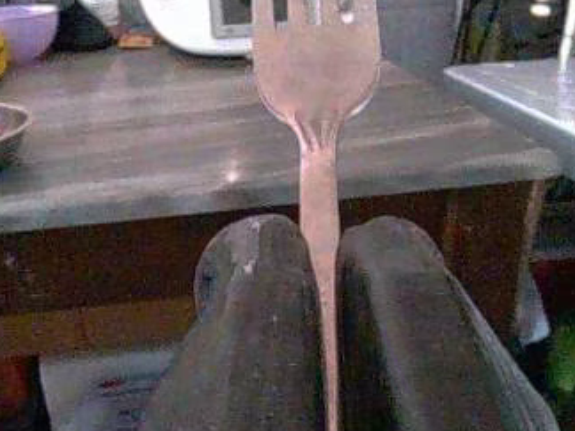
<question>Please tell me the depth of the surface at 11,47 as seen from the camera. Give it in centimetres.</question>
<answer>85.1 cm</answer>
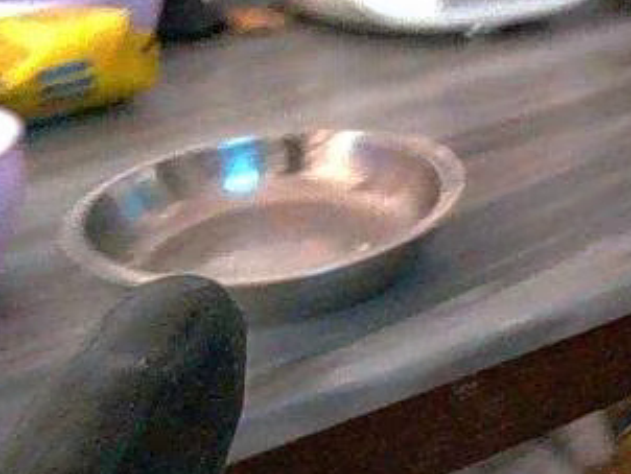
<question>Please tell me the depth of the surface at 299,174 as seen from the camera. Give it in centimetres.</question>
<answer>39.9 cm</answer>
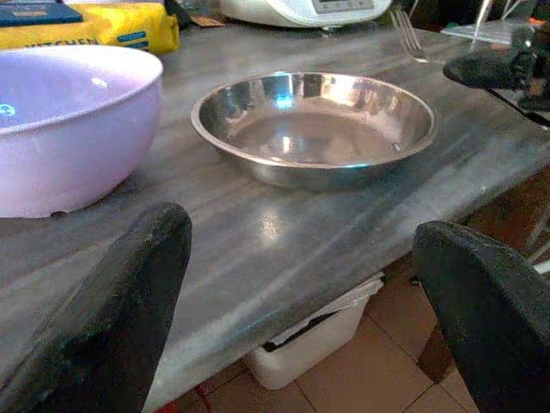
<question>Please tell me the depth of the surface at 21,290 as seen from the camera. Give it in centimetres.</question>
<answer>14.6 cm</answer>
